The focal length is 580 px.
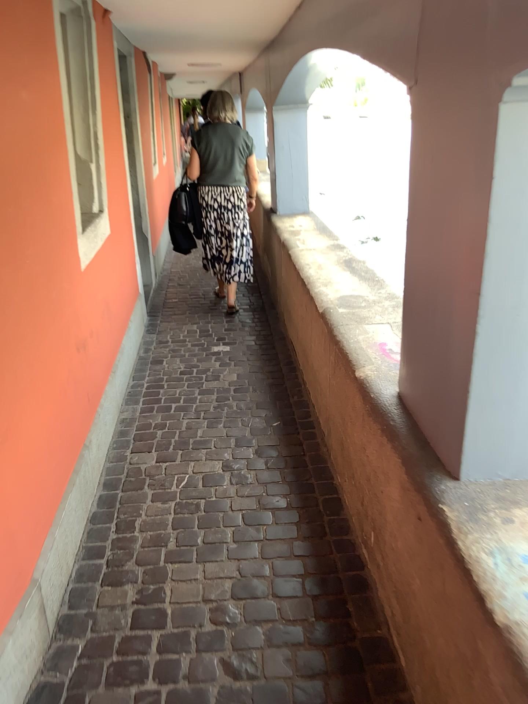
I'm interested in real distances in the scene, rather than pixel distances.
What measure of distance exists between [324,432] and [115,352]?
1161 mm

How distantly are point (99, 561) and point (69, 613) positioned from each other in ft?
0.76

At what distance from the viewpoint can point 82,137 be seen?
2645 millimetres

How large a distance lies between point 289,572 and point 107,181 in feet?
7.34

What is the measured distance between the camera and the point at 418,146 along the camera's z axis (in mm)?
1430

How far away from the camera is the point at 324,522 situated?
2.16 m

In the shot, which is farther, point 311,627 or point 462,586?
point 311,627

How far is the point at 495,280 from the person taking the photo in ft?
3.87

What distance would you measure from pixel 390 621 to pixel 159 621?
2.22 ft

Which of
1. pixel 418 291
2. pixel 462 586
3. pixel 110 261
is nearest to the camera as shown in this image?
pixel 462 586

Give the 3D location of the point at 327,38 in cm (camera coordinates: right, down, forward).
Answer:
(27, -128, 243)

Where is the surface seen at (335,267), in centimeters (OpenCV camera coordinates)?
(41, -44, 331)

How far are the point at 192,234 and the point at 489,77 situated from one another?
3.70m

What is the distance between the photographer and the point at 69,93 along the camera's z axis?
7.81ft

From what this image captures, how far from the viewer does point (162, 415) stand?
301 cm

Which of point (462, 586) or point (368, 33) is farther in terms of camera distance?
point (368, 33)

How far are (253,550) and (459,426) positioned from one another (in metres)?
0.99

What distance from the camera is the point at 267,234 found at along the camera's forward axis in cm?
482

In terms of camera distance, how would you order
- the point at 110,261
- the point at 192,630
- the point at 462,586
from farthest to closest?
1. the point at 110,261
2. the point at 192,630
3. the point at 462,586

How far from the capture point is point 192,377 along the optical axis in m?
3.45

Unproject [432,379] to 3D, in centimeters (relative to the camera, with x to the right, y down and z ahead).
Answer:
(43, 9, 147)

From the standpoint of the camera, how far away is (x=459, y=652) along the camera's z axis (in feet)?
3.78

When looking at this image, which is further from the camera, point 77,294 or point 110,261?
point 110,261
